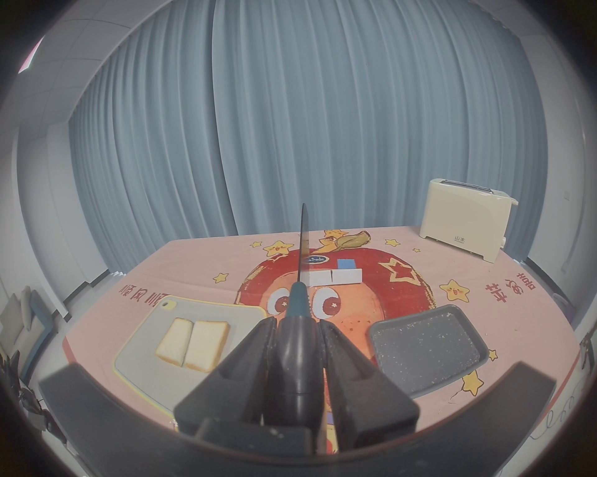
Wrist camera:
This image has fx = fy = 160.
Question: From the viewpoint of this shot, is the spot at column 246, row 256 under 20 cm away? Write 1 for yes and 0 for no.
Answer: 0

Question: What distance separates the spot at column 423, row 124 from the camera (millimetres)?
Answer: approximately 653 mm

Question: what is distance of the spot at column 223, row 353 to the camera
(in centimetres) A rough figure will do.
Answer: approximately 18 cm

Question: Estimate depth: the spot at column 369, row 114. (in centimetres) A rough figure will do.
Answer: approximately 69 cm

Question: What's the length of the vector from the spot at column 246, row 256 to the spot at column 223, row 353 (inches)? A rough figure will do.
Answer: approximately 10 in

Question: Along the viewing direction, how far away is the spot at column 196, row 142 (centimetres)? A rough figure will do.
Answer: approximately 84 cm

